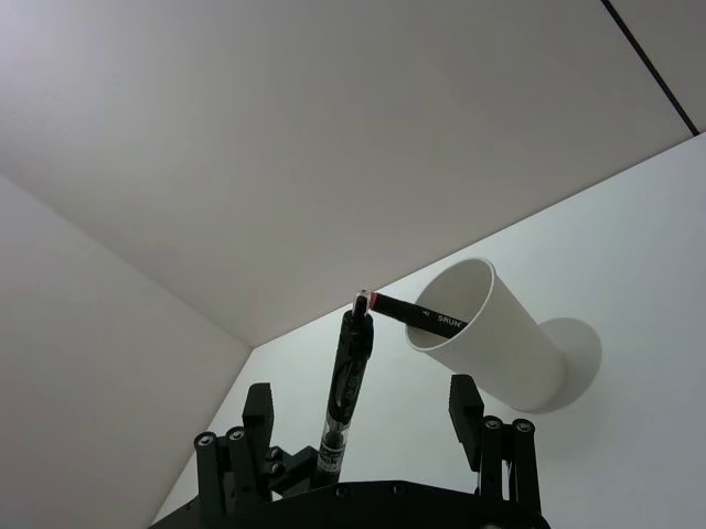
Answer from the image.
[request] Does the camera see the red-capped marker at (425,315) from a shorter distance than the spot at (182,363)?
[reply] yep
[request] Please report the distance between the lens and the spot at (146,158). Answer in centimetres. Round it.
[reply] 69 centimetres
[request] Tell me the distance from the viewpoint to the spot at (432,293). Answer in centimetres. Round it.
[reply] 38 centimetres
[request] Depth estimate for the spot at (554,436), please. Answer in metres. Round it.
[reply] 0.33 metres
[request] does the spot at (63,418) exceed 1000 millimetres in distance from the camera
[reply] nope
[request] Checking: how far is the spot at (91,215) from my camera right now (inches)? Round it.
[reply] 34 inches
